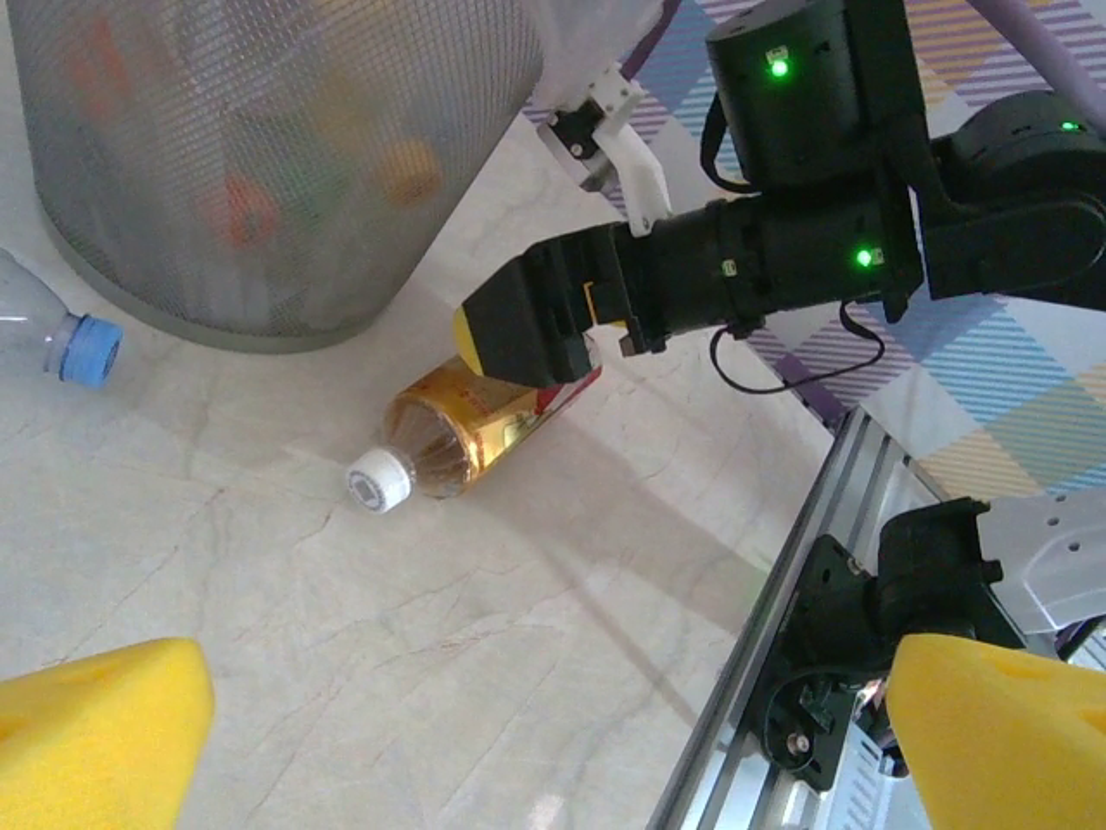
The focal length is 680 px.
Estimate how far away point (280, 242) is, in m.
0.317
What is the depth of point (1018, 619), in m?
0.365
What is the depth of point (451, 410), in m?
0.362
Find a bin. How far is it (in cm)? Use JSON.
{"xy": [261, 192], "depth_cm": 28.9}
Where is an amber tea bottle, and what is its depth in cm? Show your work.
Pixel: (453, 434)
Opposite edges: (429, 372), (499, 458)
Apparent size = sqrt((499 - 429)^2 + (458 - 372)^2) = 111 px
Physical size ≈ 6.1 cm
Depth = focal length * physical size / apparent size = 680 * 6.1 / 111 = 37.4 cm
